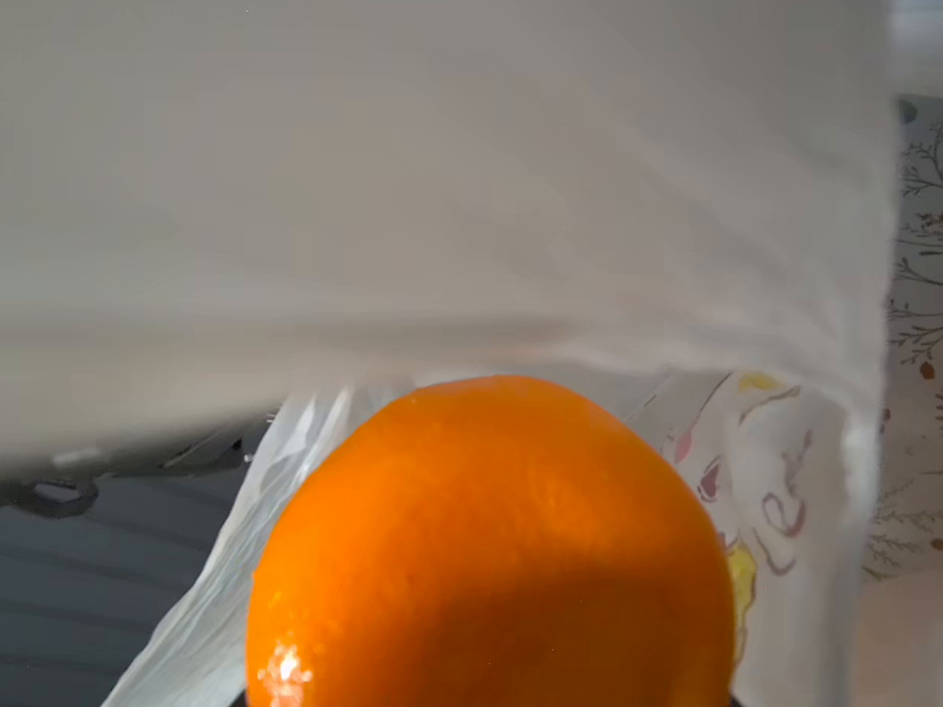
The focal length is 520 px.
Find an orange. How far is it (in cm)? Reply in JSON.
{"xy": [492, 605], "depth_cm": 6.0}
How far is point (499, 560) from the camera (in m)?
0.061
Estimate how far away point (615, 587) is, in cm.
6.2
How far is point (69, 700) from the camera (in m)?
0.628
